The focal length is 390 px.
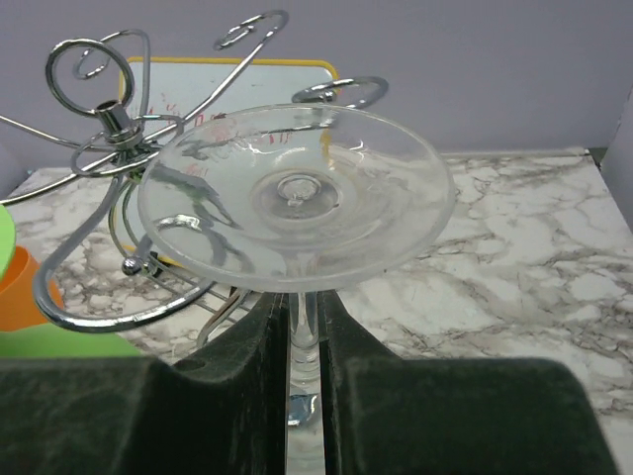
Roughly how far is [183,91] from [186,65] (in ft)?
0.108

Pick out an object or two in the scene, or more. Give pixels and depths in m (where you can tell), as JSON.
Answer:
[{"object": "rack", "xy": [109, 129], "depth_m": 0.183}, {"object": "clear wine glass", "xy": [297, 193]}]

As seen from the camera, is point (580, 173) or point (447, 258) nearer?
point (447, 258)

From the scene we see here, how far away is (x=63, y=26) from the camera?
2.064ft

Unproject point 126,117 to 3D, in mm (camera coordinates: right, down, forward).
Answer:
(-93, -59, 185)

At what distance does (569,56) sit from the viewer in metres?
0.557

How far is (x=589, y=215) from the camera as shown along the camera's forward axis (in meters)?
0.538

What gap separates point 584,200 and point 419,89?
298 mm

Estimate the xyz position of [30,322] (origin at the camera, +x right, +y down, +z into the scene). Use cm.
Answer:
(-29.7, 8.4, 39.3)

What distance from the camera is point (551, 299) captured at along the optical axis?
0.455m

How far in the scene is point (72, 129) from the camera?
78.7 cm

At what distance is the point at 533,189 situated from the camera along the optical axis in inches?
23.25

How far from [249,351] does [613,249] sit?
0.567 meters

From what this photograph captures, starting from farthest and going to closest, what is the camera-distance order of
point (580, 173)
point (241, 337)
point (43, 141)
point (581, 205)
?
point (43, 141)
point (580, 173)
point (581, 205)
point (241, 337)

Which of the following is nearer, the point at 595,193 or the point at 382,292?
the point at 382,292

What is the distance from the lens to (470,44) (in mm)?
563

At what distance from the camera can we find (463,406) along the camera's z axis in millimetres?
31

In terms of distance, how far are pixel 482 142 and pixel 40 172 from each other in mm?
926
